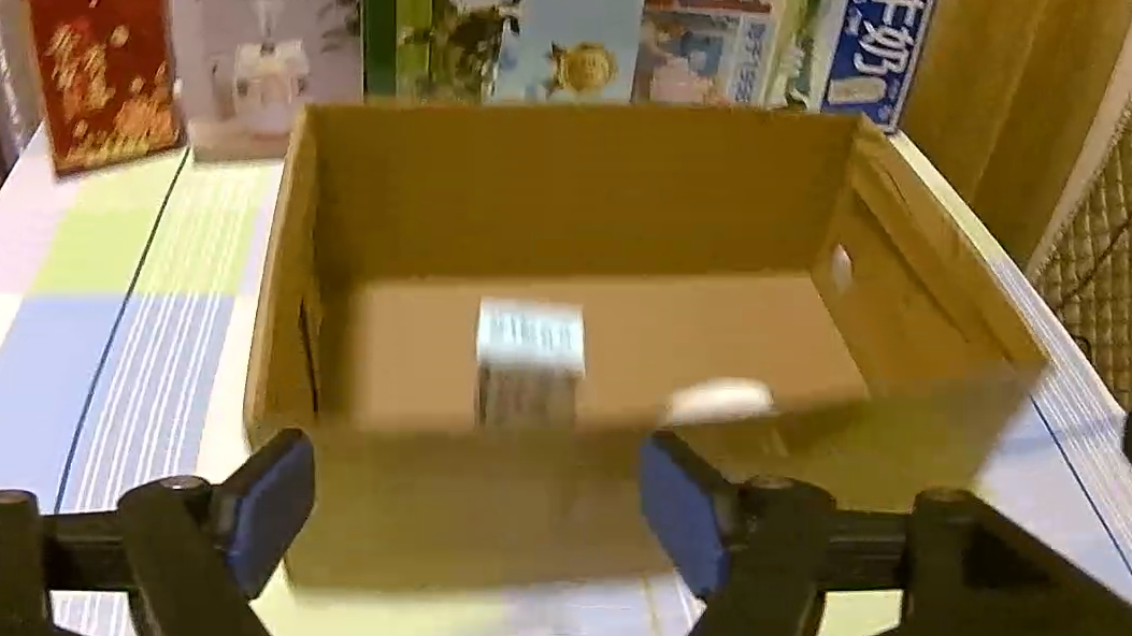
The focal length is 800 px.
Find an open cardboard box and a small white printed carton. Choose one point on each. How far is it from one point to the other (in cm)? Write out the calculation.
Open cardboard box: at (575, 202), depth ~ 46.7 cm
Small white printed carton: at (529, 361), depth ~ 28.5 cm
Offset in the image plane ~ 7.8 cm
Depth offset = 46.7 - 28.5 = 18.2 cm
Distance = sqrt(offset in the image plane**2 + depth offset**2) = sqrt(7.8**2 + 18.2**2) = 19.8 cm
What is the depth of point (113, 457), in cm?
38.4
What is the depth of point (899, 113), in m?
0.675
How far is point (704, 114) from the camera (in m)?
0.436
